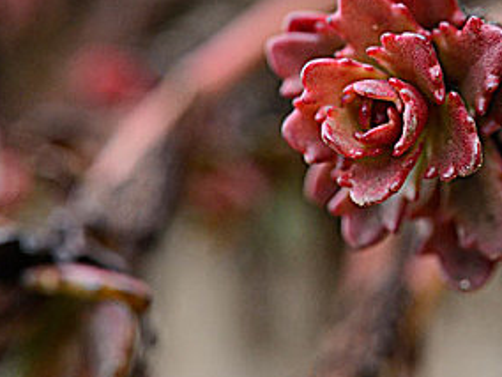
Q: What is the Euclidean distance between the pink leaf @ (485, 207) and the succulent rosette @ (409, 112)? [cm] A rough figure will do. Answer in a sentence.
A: The direct distance between the pink leaf @ (485, 207) and the succulent rosette @ (409, 112) works out to 1 cm.
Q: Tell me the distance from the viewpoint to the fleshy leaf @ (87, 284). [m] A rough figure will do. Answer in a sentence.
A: The fleshy leaf @ (87, 284) sits 0.11 m from the camera.
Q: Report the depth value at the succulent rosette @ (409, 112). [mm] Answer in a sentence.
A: The distance from the camera to the succulent rosette @ (409, 112) is 92 mm.
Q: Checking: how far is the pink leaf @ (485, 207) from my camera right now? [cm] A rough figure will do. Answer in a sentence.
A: From where the picture was taken, the pink leaf @ (485, 207) is about 10 cm away.
